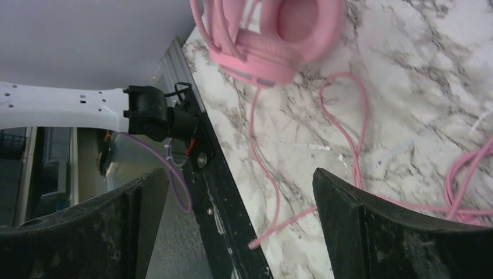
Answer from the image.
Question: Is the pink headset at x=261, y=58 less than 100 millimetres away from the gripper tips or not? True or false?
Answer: False.

